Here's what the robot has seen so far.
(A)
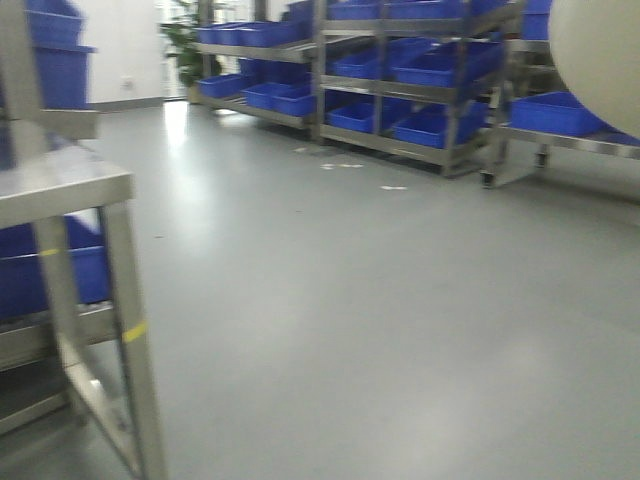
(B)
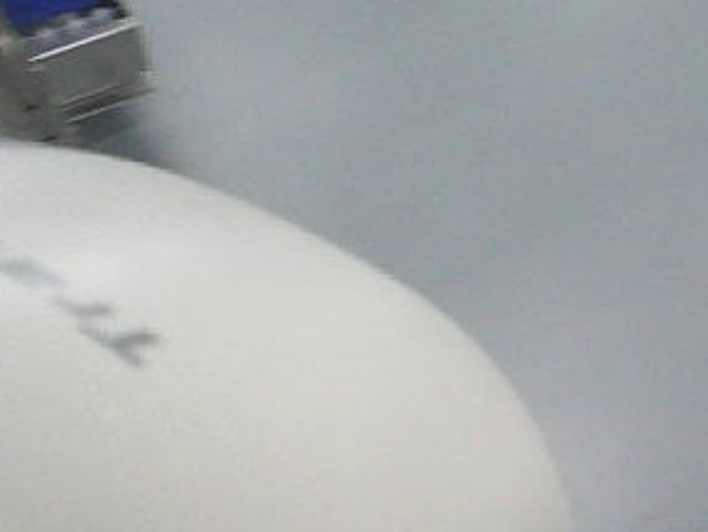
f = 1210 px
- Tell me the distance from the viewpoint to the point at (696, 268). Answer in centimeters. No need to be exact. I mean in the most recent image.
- about 140 centimetres
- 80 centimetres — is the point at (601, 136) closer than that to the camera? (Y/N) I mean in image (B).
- N
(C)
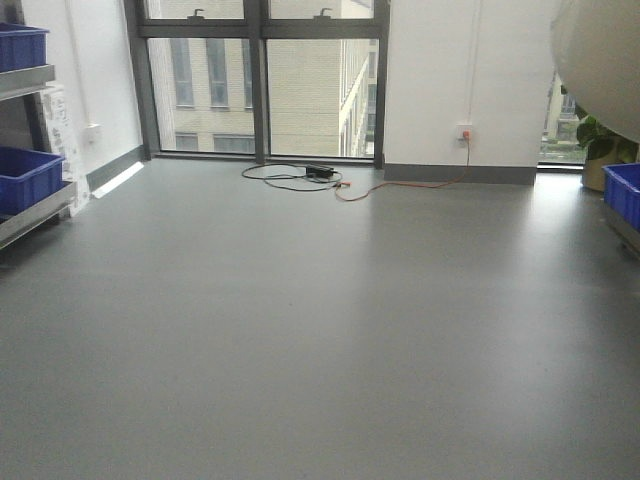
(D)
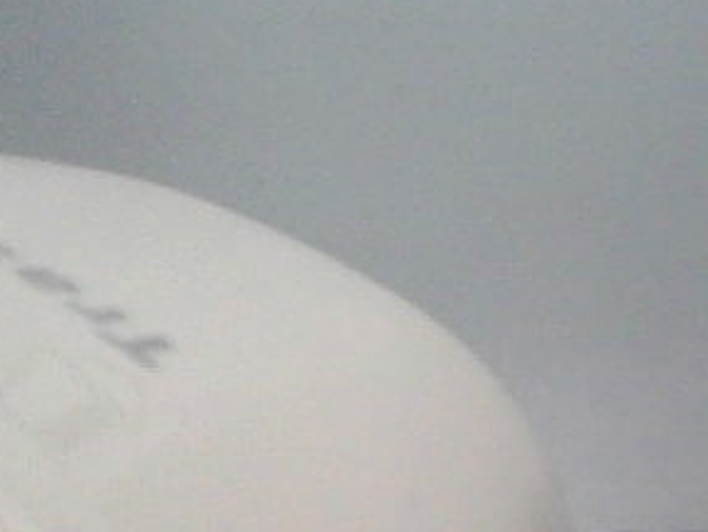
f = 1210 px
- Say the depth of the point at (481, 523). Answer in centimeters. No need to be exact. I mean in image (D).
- about 11 centimetres
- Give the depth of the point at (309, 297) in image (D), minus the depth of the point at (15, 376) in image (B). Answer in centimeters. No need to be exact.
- 3 centimetres
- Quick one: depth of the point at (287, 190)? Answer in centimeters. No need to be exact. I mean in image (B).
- about 156 centimetres
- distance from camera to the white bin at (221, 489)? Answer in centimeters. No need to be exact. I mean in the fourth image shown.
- about 9 centimetres
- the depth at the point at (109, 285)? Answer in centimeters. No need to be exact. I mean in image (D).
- about 11 centimetres
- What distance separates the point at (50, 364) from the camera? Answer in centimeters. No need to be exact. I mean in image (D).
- about 10 centimetres
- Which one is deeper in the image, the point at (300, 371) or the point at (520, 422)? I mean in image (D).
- the point at (520, 422)
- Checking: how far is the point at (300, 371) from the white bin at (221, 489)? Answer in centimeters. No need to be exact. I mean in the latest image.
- about 2 centimetres
